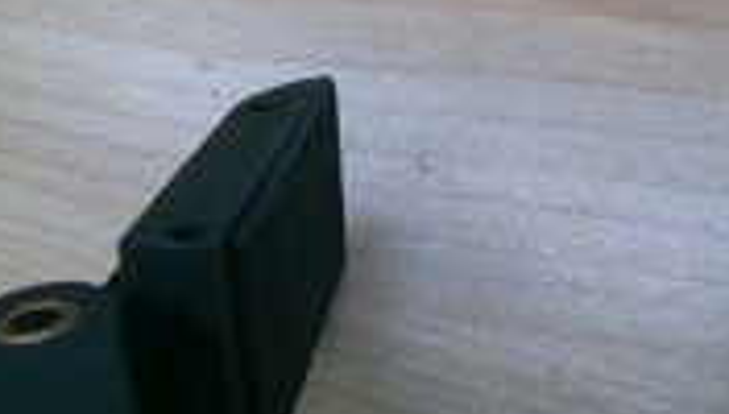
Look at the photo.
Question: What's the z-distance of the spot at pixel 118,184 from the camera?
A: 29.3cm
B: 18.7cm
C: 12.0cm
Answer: C

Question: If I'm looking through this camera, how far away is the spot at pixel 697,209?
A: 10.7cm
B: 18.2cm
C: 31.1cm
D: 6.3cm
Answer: A

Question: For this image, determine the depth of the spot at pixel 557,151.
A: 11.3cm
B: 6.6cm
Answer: A

